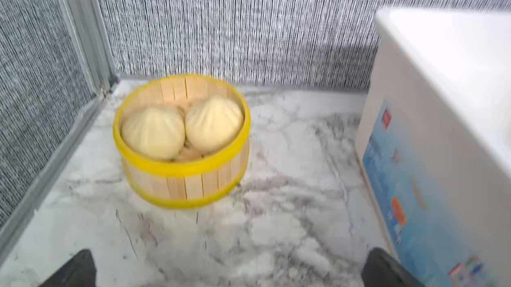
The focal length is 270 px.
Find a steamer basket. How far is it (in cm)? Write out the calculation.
Position in the image: (176, 184)
Edge pixels: (115, 141), (248, 141)
Apparent size = 248 - 115 = 133 px
Real size: about 14.6 cm
Depth = focal length * real size / apparent size = 270 * 14.6 / 133 = 29.6 cm
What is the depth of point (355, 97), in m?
0.471
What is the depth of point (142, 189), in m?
0.309
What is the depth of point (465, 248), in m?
0.178
